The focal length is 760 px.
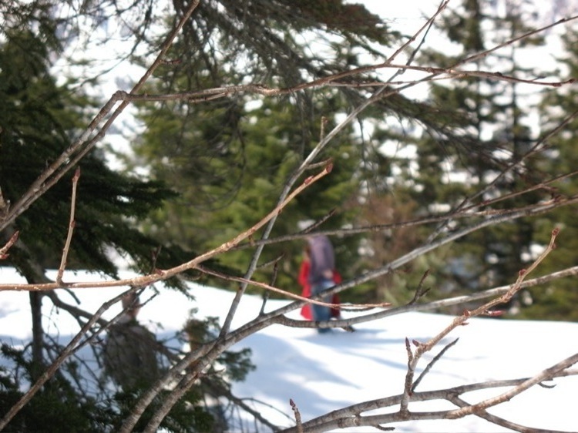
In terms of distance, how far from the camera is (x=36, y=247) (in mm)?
12133

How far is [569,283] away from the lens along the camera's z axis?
18750mm

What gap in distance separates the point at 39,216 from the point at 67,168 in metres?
1.33

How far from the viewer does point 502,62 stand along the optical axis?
23484mm

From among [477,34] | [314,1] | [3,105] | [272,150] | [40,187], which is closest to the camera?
[40,187]

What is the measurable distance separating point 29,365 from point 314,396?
3.22 metres

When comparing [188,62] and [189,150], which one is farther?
[189,150]

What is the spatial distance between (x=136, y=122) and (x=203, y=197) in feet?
6.99

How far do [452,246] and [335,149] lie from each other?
58.9 ft

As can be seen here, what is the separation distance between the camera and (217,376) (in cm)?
508

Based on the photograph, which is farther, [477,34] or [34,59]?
[477,34]

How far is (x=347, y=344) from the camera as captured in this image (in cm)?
777

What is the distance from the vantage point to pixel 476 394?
5395mm

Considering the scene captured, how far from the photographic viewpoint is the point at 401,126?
4.86 m

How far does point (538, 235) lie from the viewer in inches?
772

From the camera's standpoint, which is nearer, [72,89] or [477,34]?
[72,89]

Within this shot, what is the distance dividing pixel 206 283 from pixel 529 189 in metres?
2.04

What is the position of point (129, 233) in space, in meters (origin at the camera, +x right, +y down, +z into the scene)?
(-0.78, 0.08, 3.75)

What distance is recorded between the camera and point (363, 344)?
25.0 ft

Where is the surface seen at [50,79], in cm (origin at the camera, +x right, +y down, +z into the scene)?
(-156, -90, 498)

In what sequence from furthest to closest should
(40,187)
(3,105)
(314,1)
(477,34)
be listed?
(477,34), (314,1), (3,105), (40,187)

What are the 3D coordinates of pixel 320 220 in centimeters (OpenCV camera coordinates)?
(10, 1, 236)

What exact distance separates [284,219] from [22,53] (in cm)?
1037
